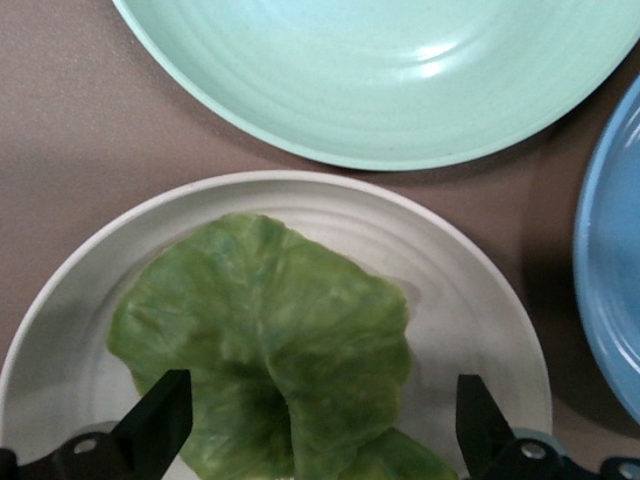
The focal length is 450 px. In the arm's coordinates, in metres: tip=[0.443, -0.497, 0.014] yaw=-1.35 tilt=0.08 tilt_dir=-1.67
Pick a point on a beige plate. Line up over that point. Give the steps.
Beige plate: at (466, 290)
Spot straight below the gripper: (325, 395)
Gap right in the image ≈ 0.054 m
Gap up in the image ≈ 0.036 m
Image right, in the arm's axes = (cos(yaw), sin(yaw)) = (cos(-1.35), sin(-1.35)) = (0.219, -0.976)
Image up, in the arm's axes = (-sin(yaw), cos(yaw)) = (0.976, 0.219)
Move = gap right * image right + gap up * image up = 0.054 * (0.219, -0.976) + 0.036 * (0.976, 0.219) = (0.047, -0.045) m
Goal = tip + move = (0.443, -0.497) + (0.047, -0.045) = (0.490, -0.542) m
Distance to move = sqrt(0.047^2 + (-0.045)^2) = 0.065 m
Already lined up (within 0.02 m)? 0.065 >= 0.02, so no
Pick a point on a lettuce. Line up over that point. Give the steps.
Lettuce: at (268, 337)
Spot straight below the gripper: (325, 395)
Gap right in the image ≈ -0.019 m
Gap up in the image ≈ 0.023 m
Image right, in the arm's axes = (cos(yaw), sin(yaw)) = (cos(-1.35), sin(-1.35)) = (0.219, -0.976)
Image up, in the arm's axes = (-sin(yaw), cos(yaw)) = (0.976, 0.219)
Move = gap right * image right + gap up * image up = -0.019 * (0.219, -0.976) + 0.023 * (0.976, 0.219) = (0.018, 0.024) m
Goal = tip + move = (0.443, -0.497) + (0.018, 0.024) = (0.461, -0.473) m
Distance to move = sqrt(0.018^2 + 0.024^2) = 0.030 m
Already lined up (within 0.02 m)? 0.030 >= 0.02, so no
